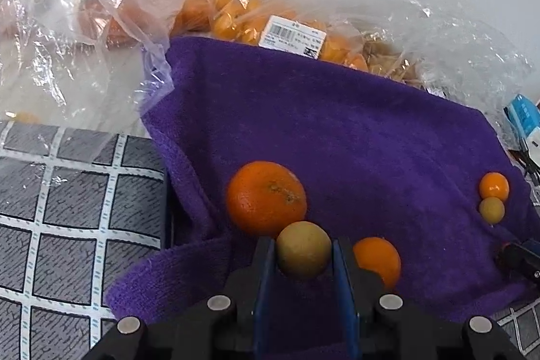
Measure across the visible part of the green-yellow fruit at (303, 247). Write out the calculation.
Physical size ≈ 2.3 cm
Edge pixels: (301, 221), (306, 277)
Size in pixels = √((306 − 301)² + (277 − 221)²) = 56 px
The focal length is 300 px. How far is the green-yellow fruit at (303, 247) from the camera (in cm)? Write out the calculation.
Depth = focal length × physical size / size in pixels = 300 × 2.3 / 56 = 12.3 cm
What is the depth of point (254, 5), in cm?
25.8
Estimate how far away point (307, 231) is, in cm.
11.8
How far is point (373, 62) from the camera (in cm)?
31.3
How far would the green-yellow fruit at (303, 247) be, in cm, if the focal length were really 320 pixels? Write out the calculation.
Depth = focal length × physical size / size in pixels = 320 × 2.3 / 56 = 13.1 cm
